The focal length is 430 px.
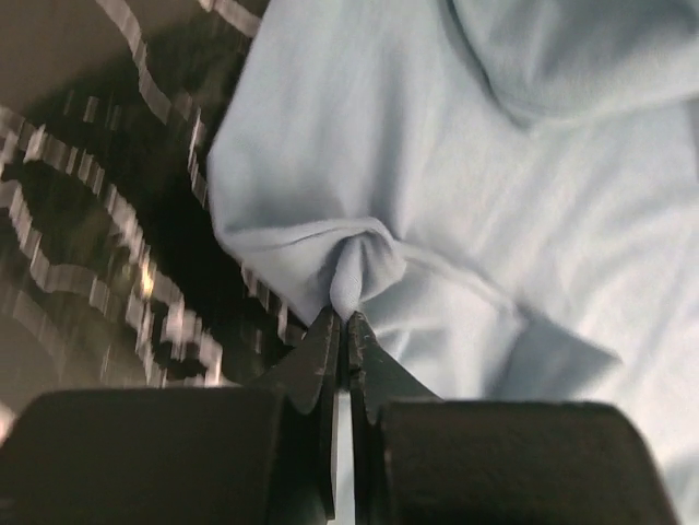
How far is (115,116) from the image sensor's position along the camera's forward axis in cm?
12.3

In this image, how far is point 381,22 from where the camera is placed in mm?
140

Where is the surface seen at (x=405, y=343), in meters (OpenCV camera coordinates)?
(0.023, 0.032, 0.177)

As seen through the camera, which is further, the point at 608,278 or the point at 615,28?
the point at 608,278

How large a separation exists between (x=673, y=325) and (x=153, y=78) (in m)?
0.279

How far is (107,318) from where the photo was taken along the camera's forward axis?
13.8 centimetres

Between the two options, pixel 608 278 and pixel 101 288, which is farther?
pixel 608 278

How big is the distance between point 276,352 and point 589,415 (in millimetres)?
139

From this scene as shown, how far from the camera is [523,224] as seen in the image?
18.1 cm

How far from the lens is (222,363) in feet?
0.512

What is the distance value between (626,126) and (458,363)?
0.418 feet

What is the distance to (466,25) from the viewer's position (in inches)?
5.79

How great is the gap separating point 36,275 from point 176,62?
0.251ft

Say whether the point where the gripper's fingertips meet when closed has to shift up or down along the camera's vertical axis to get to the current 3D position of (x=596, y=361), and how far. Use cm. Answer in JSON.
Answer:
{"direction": "down", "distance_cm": 2.4}

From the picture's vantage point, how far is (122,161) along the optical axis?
0.418 feet

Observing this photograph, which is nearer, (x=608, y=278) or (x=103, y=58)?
(x=103, y=58)

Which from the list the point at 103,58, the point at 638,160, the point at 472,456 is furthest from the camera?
the point at 638,160

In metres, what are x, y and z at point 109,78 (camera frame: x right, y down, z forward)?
(-0.069, -0.054, 0.120)

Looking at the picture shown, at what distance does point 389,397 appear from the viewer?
2.98 inches

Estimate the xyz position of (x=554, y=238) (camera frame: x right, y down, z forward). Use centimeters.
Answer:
(9.1, -1.2, 18.9)

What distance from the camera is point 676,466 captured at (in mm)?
276

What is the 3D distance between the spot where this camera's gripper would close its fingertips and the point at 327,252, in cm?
2.5

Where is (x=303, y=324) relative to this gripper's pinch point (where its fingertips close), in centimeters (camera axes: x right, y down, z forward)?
(-1.6, 0.3, 1.3)

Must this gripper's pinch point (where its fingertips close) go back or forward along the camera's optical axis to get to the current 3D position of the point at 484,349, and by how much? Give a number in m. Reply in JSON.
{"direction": "forward", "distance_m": 0.045}

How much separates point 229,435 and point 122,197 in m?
0.121

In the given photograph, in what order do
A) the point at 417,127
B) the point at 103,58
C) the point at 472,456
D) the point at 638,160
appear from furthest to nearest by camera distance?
the point at 638,160 → the point at 417,127 → the point at 103,58 → the point at 472,456
